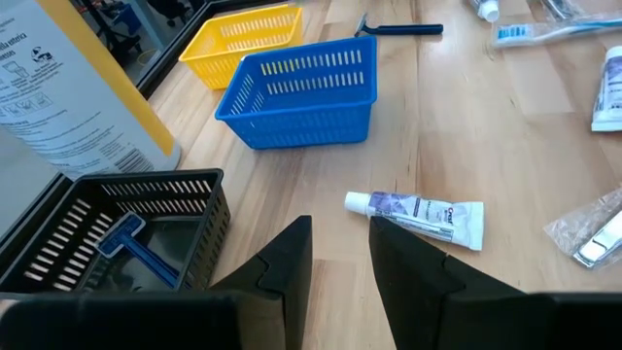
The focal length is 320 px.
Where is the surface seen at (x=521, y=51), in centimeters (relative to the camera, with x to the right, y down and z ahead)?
(23.2, -14.2, 34.7)

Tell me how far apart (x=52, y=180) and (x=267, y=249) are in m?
0.401

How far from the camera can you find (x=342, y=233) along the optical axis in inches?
10.00

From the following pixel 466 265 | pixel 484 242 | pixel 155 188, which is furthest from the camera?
pixel 155 188

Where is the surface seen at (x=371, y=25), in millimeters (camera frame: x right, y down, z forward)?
(86, -224, 461)

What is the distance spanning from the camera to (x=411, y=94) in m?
0.342

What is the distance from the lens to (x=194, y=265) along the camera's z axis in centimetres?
21.6

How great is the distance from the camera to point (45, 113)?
0.242m

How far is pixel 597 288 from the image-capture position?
0.625ft

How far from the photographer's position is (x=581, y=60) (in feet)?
1.037

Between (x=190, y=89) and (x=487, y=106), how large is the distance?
38.7 centimetres

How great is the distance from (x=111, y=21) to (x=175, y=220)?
3240 mm

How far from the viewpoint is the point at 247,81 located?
360 millimetres

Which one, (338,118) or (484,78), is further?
(484,78)

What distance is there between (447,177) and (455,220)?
51 millimetres

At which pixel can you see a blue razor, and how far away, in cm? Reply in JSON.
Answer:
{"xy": [137, 247], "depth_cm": 26.9}

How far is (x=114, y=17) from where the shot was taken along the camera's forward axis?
2.762 metres

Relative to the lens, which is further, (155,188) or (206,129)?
(206,129)
